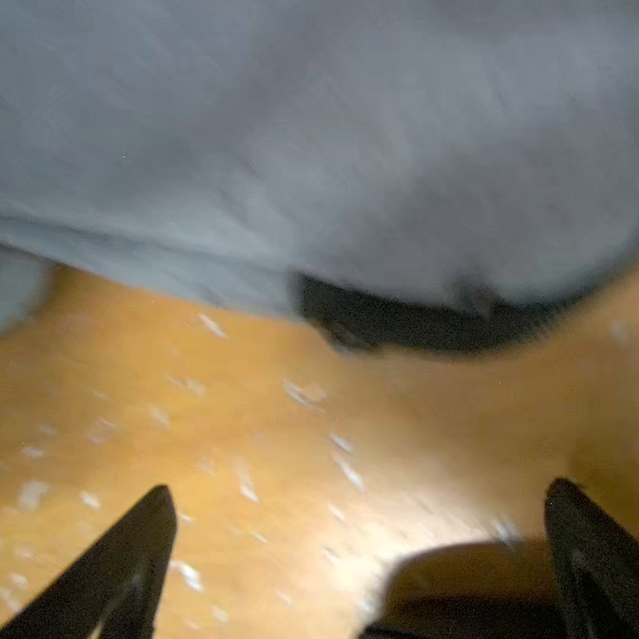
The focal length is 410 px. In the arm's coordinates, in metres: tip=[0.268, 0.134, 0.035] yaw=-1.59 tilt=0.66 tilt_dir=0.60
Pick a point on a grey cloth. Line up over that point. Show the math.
Grey cloth: at (202, 105)
Where the gripper would land: (386, 462)
Offset right in the picture ≈ -0.056 m
Offset up in the picture ≈ 0.105 m
Picture right, in the arm's axes = (cos(yaw), sin(yaw)) = (cos(-1.59), sin(-1.59)) = (-0.019, -1.000)
Picture up, in the arm's axes = (-sin(yaw), cos(yaw)) = (1.000, -0.019)
Move = offset right × picture right + offset up × picture up = -0.056 × (-0.019, -1.000) + 0.105 × (1.000, -0.019) = (0.106, 0.054) m
Goal = tip + move = (0.268, 0.134) + (0.106, 0.054) = (0.374, 0.188) m
Length of the move = √(0.106² + 0.054²) = 0.119 m
Already lined up (within 0.02 m)? 0.119 ≥ 0.02, so no
